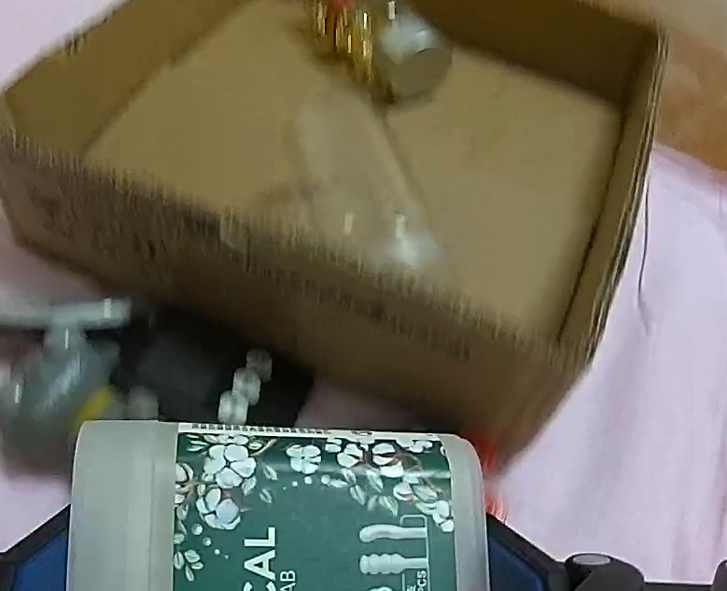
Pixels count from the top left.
Prompt: Depth check: is the grey toy seen at (55, 390) in front of pixel (395, 245) from the camera's point of view? Yes or no?
Response: Yes

Prompt: Could you figure out which of the cotton swab tub seen at (298, 560) and pixel (564, 159) is farther away?
Response: Pixel (564, 159)

Prompt: nearer the camera? pixel (384, 516) or pixel (193, 313)
Response: Pixel (384, 516)

Prompt: What's the range from the camera to pixel (119, 196)? A rough figure will do.
Response: 0.23 m

Prompt: Let me know the depth of pixel (670, 529). A rough figure will do.
Response: 0.26 m

